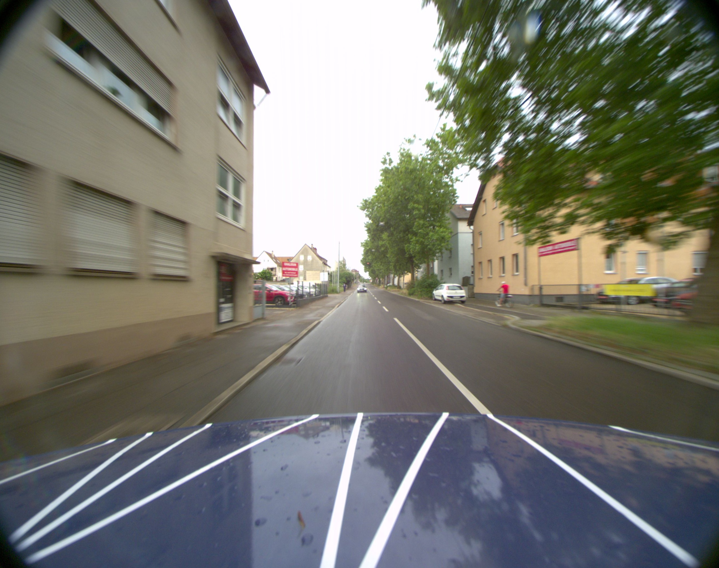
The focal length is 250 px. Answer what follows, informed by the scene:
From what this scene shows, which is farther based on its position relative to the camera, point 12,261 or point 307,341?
point 307,341

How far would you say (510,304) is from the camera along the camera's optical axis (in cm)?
1621

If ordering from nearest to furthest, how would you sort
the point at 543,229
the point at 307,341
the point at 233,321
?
1. the point at 307,341
2. the point at 543,229
3. the point at 233,321

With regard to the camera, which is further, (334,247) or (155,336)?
(334,247)

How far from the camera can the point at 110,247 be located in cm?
443

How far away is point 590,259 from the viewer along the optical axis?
1748 cm

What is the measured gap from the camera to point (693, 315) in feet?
15.8

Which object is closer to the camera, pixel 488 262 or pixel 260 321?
pixel 260 321

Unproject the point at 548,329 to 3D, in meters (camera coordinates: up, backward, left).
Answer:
(-1.23, -7.24, -5.38)

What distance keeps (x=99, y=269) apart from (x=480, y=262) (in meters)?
26.7

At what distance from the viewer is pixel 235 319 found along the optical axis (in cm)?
943

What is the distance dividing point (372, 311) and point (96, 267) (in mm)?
12355

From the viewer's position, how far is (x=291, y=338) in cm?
772

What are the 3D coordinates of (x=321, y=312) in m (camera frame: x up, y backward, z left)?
(-1.57, -15.15, 2.36)

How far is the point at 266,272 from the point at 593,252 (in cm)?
6390

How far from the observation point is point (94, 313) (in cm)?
413

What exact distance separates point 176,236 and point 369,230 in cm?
2993

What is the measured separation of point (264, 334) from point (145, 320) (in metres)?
3.59

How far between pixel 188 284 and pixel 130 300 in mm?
1557

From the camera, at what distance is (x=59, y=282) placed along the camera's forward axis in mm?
3637

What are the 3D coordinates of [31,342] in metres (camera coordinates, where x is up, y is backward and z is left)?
(-0.74, -3.36, 4.38)

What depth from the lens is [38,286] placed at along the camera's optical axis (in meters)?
3.43

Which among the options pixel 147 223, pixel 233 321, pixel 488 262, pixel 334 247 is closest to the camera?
pixel 147 223
